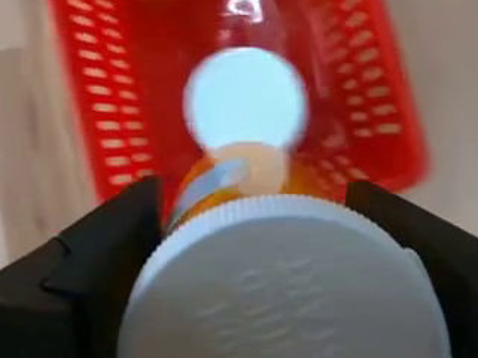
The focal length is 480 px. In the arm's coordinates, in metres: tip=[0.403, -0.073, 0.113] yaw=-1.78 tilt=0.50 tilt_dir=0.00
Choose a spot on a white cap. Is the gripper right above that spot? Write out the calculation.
White cap: pixel (282, 297)
Going straight down, the gripper lands at: (262, 205)
Gap right in the image ≈ 0.003 m
Gap up in the image ≈ -0.011 m
Image right, in the arm's axes = (cos(yaw), sin(yaw)) = (cos(-1.78), sin(-1.78)) = (-0.208, -0.978)
Image up, in the arm's axes = (-sin(yaw), cos(yaw)) = (0.978, -0.208)
Move = gap right × image right + gap up × image up = 0.003 × (-0.208, -0.978) + (-0.011) × (0.978, -0.208) = (-0.011, -0.001) m
Target = tip + move = (0.403, -0.073) + (-0.011, -0.001) = (0.392, -0.074) m
Length of the move = √((-0.011)² + (-0.001)²) = 0.011 m
Lined up (within 0.02 m)? 0.011 < 0.02, so yes
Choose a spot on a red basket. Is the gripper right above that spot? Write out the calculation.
Red basket: pixel (90, 18)
Going straight down, the gripper lands at: (262, 205)
Gap right in the image ≈ -0.069 m
Gap up in the image ≈ 0.071 m
Image right, in the arm's axes = (cos(yaw), sin(yaw)) = (cos(-1.78), sin(-1.78)) = (-0.208, -0.978)
Image up, in the arm's axes = (-sin(yaw), cos(yaw)) = (0.978, -0.208)
Move = gap right × image right + gap up × image up = -0.069 × (-0.208, -0.978) + 0.071 × (0.978, -0.208) = (0.084, 0.053) m
Target = tip + move = (0.403, -0.073) + (0.084, 0.053) = (0.487, -0.020) m
Length of the move = √(0.084² + 0.053²) = 0.099 m
Lined up (within 0.02 m)? 0.099 ≥ 0.02, so no
